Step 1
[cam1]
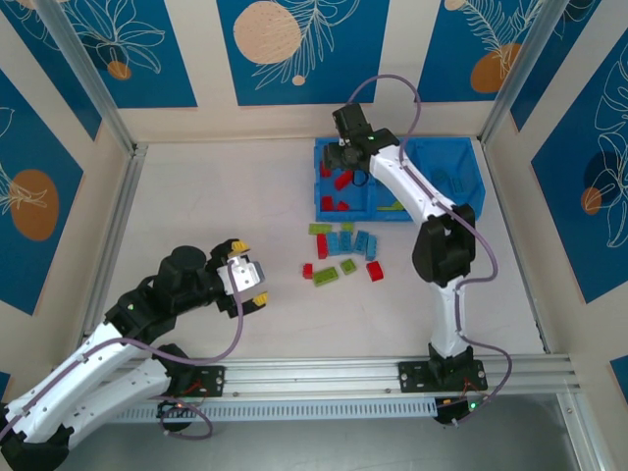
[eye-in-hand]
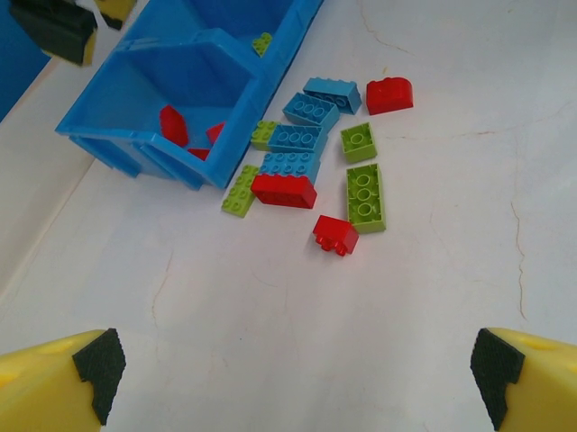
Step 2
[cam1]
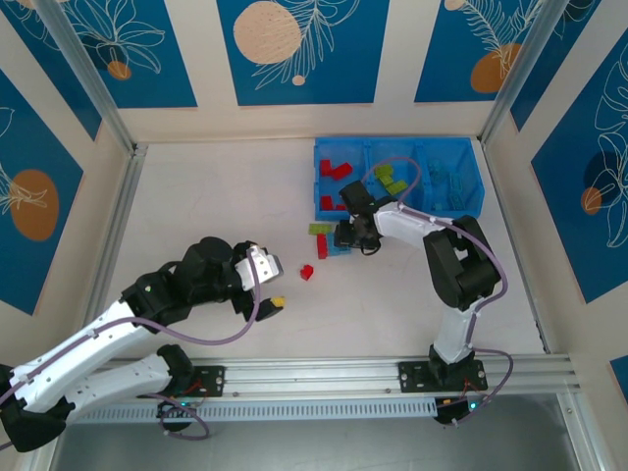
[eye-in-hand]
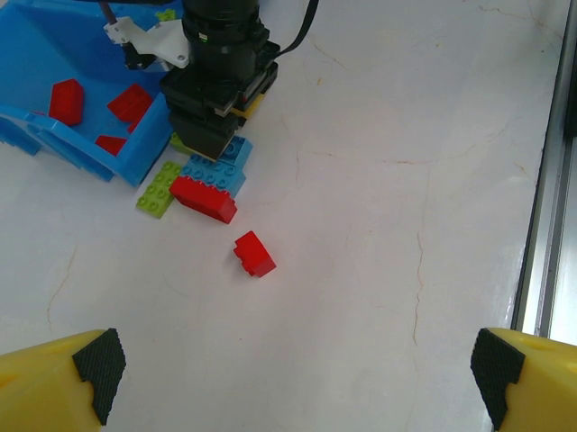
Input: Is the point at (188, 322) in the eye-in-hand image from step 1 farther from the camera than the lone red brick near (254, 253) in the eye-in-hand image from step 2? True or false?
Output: true
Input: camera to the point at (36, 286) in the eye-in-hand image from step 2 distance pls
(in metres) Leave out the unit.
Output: 0.375
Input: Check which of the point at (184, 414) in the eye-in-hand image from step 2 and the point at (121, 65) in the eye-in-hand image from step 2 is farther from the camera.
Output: point at (121, 65) in the eye-in-hand image from step 2
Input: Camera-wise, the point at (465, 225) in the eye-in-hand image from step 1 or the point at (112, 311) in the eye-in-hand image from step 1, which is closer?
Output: point at (465, 225) in the eye-in-hand image from step 1
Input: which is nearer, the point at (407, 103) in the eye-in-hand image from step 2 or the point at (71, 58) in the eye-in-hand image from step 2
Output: point at (407, 103) in the eye-in-hand image from step 2
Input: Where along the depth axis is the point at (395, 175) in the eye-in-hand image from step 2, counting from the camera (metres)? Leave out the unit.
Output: 0.351
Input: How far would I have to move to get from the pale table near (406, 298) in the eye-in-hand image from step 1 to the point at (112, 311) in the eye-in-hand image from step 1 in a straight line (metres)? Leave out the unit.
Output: 0.340
